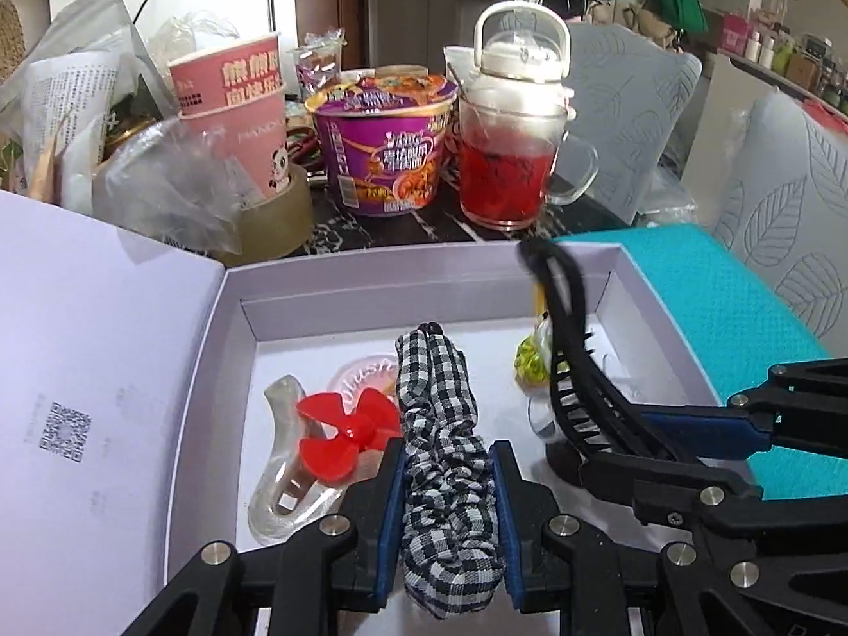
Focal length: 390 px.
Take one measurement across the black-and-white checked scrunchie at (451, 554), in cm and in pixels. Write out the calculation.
Physical size: about 2.3 cm
Opposite edges: (407, 474), (489, 463)
Size in pixels = sqrt((489 - 407)^2 + (474 - 463)^2) = 83 px
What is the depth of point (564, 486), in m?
0.17
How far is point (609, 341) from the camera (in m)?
0.23
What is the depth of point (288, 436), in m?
0.14
